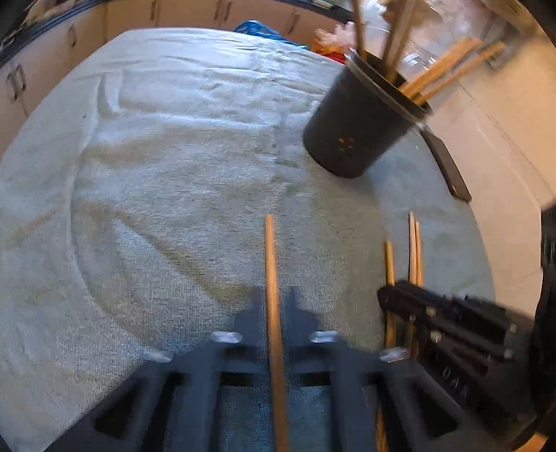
**What depth does the camera see the surface at column 216, row 222 at?**
~14.1 centimetres

**Is the surface at column 113, row 311 or the surface at column 390, row 327 the nearer one?**
the surface at column 113, row 311

**Estimate the camera's range to the surface at column 99, row 119.**
~14.3 centimetres

**For this image, determine the depth of the surface at column 193, row 145.**
~16.2 centimetres

**What's the length of the vector from the surface at column 216, row 222 to the surface at column 193, row 145?**
~7.1 centimetres

**Please report the distance between the lens and the surface at column 247, row 237.**
~14.4 centimetres

**From the camera, how far is the surface at column 350, row 93?**
~13.9 centimetres

